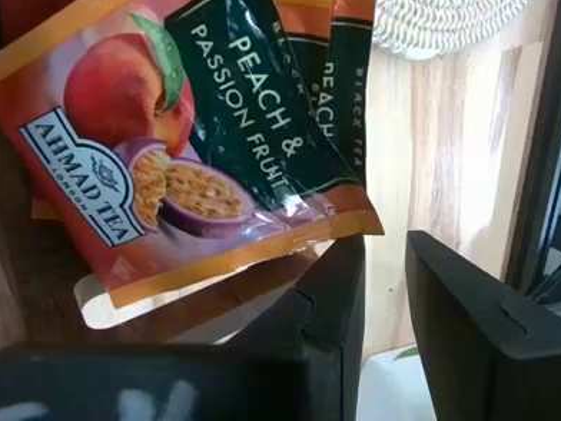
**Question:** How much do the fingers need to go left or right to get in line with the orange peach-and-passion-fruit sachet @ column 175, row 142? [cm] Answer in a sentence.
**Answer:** Measured sideways from the fingers, the position of the orange peach-and-passion-fruit sachet @ column 175, row 142 is 4.6cm to the left.

